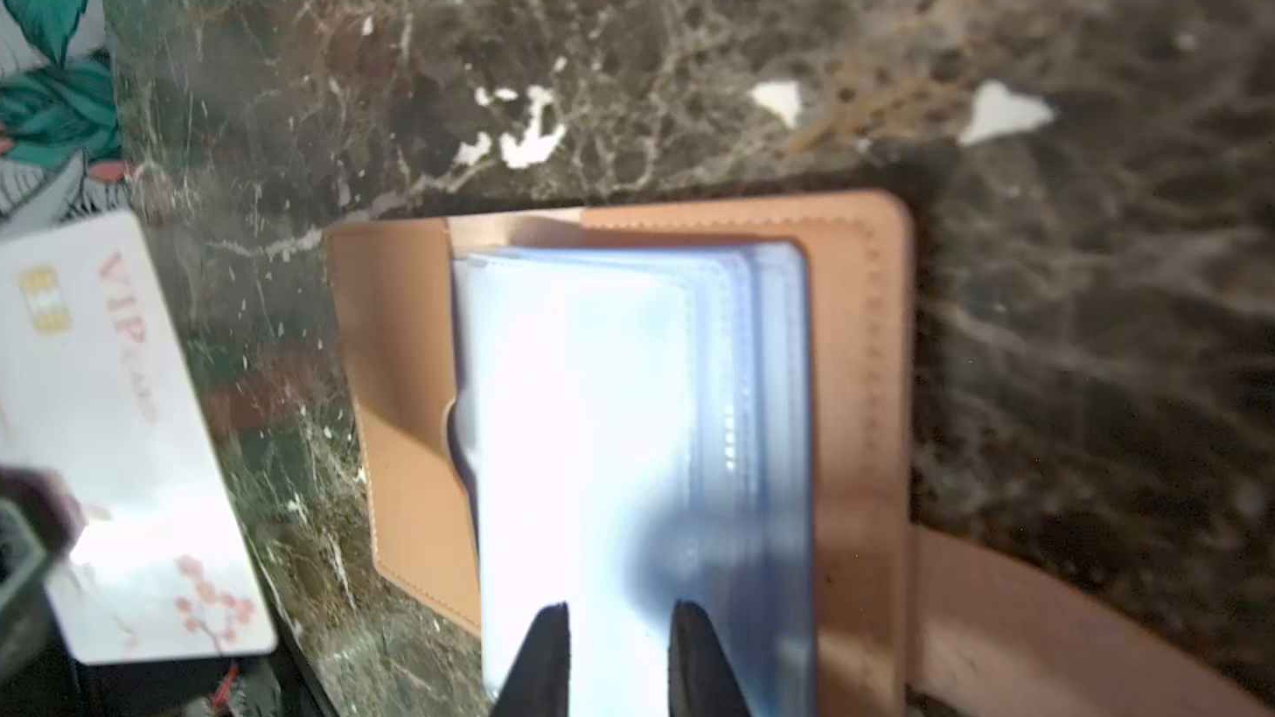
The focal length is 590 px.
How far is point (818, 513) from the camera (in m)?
0.080
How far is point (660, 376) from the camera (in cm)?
9.2
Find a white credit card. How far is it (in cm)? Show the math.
Position in the image: (52, 307)
Opposite edges: (26, 237), (167, 658)
Size in the image = √((167 − 26)² + (658 − 237)²) = 444 px
True size ≈ 8.7 cm
Distance = focal length × true size / size in the image = 590 × 8.7 / 444 = 11.6 cm
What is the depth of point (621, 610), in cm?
10.6
